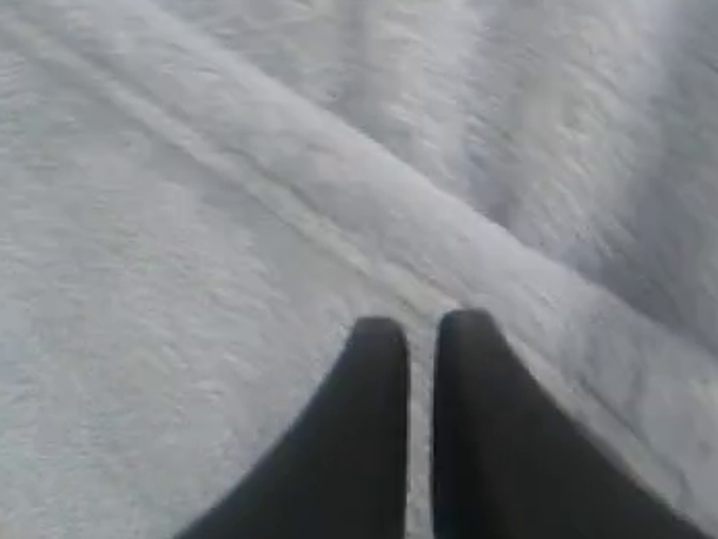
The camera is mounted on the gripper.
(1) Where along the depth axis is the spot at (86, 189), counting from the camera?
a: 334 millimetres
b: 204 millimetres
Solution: b
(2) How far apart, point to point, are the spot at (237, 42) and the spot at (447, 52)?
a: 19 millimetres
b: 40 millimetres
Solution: b
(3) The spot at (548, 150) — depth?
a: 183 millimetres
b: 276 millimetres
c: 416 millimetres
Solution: a
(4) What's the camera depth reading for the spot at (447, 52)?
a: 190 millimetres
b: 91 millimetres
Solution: a
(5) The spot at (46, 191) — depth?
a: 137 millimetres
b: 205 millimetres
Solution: b
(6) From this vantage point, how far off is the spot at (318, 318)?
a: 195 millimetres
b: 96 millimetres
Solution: a
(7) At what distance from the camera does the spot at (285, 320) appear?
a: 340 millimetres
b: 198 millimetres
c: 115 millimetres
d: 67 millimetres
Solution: b
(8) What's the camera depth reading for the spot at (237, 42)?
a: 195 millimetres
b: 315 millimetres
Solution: a
